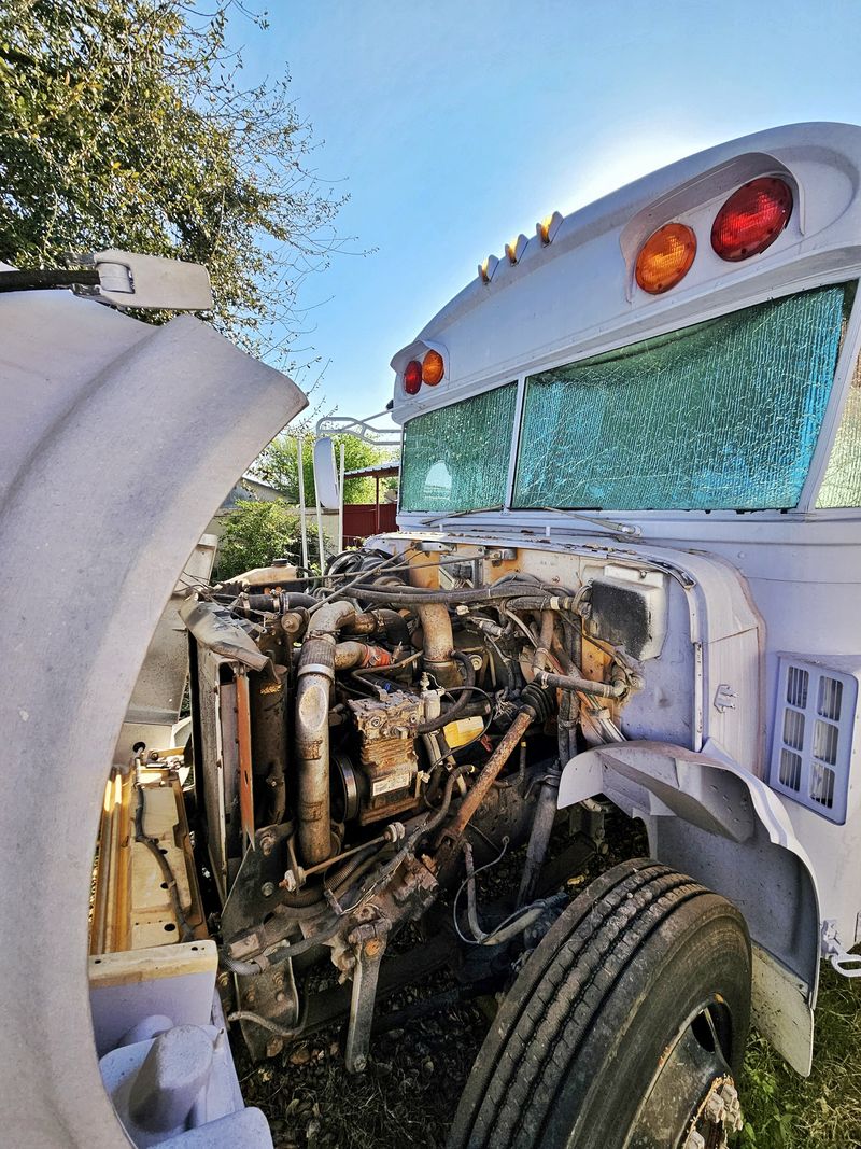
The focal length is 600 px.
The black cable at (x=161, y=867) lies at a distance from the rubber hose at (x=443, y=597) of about 31.2in.
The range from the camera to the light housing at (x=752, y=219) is 45.8in.
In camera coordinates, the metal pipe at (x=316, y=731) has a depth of 43.3in.
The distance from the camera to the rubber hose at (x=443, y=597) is 52.5in.
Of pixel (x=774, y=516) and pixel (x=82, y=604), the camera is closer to pixel (x=82, y=604).
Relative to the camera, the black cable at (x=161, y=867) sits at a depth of 47.7in.
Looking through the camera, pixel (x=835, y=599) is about 44.3in away.
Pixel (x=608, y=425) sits 59.0in from the camera.
